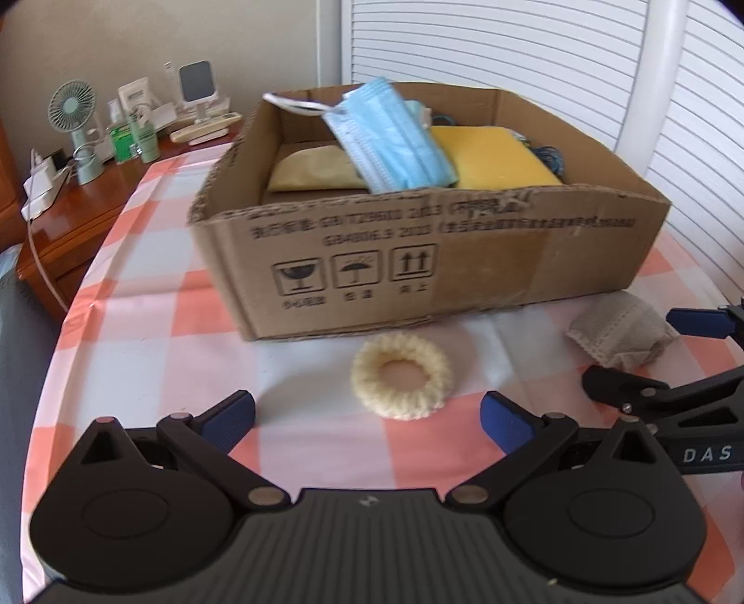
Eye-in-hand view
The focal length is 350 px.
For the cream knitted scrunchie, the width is 2 inches.
